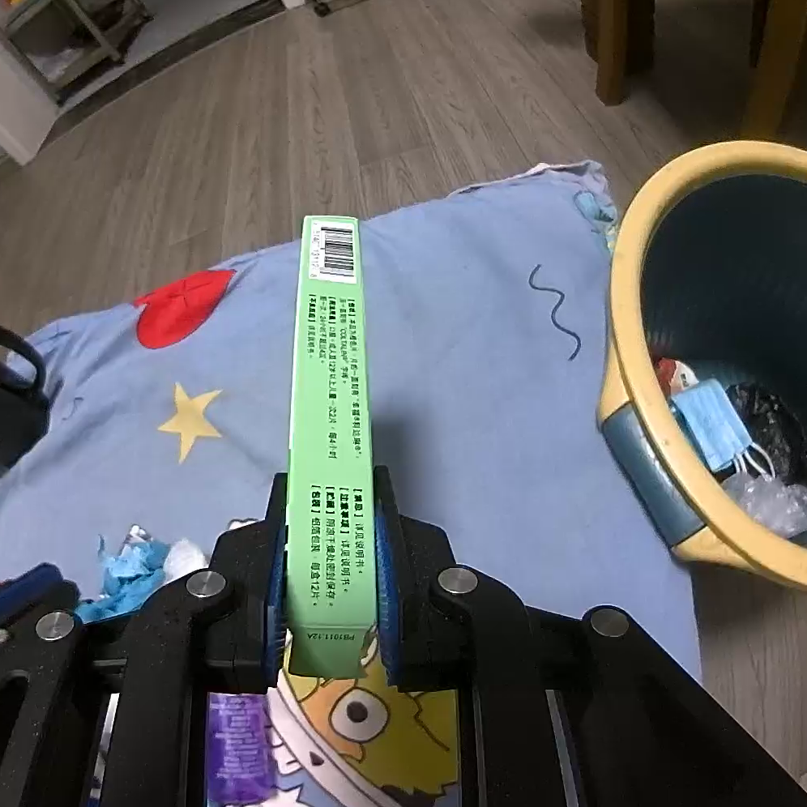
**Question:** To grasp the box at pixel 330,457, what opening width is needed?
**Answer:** 18 millimeters

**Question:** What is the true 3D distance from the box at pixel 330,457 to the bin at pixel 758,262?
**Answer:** 355 millimeters

